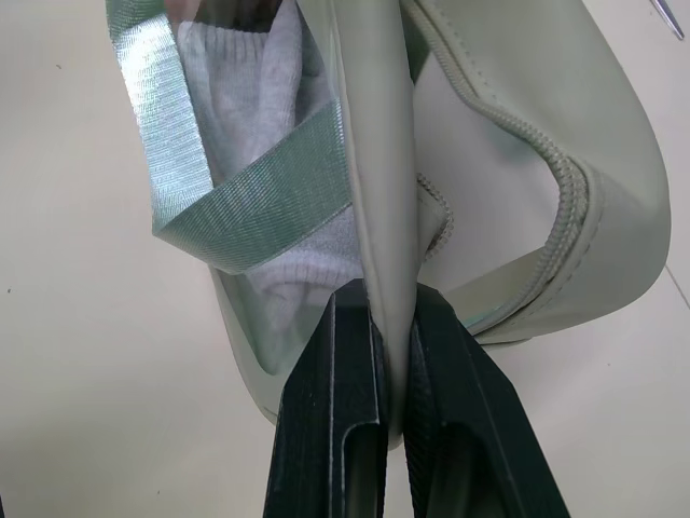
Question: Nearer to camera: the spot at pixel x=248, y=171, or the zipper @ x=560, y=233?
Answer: The zipper @ x=560, y=233

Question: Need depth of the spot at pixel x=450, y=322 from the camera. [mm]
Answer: 70 millimetres

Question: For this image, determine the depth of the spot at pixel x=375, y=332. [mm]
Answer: 68 millimetres

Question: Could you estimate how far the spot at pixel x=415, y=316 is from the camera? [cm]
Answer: 7.1 centimetres

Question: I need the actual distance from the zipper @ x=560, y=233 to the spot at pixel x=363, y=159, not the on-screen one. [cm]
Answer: 3.8 centimetres

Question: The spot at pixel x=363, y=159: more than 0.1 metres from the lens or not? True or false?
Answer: False

